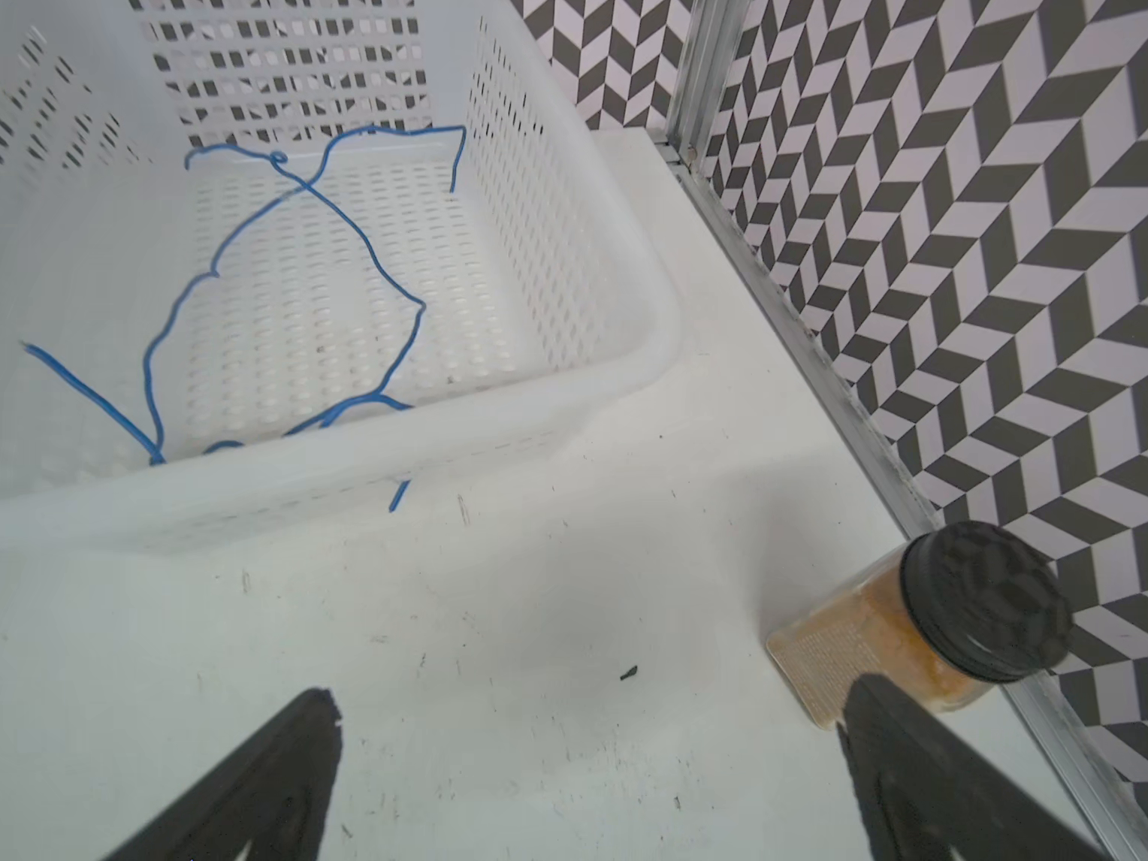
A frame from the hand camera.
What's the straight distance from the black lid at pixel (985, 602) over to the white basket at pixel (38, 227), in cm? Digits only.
44.5
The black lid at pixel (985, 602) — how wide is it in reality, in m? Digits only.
0.046
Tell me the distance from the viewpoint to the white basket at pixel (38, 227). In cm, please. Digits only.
26.6
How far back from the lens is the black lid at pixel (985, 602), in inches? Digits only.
6.0
